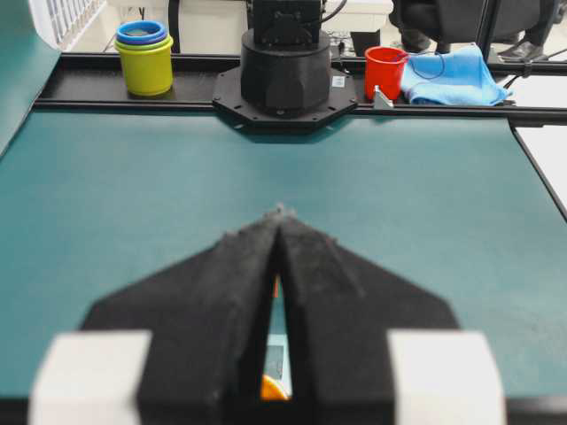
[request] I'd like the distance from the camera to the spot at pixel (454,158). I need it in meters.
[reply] Approximately 0.744 m.
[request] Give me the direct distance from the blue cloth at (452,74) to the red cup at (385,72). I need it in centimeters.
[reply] Approximately 13.3 cm.
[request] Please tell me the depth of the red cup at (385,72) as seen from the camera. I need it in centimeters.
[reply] Approximately 82.6 cm.
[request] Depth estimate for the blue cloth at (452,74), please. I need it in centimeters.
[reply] Approximately 88.7 cm.
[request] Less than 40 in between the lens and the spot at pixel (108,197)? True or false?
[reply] True.
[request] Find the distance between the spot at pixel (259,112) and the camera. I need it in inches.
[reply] Approximately 30.5 in.
